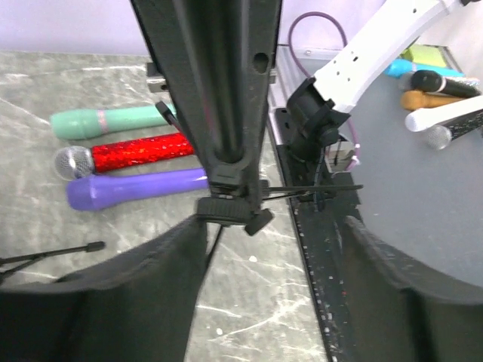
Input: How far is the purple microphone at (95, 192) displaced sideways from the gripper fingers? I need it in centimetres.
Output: left: 25.1cm
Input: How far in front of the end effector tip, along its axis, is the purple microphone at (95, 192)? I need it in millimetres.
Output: roughly 176mm
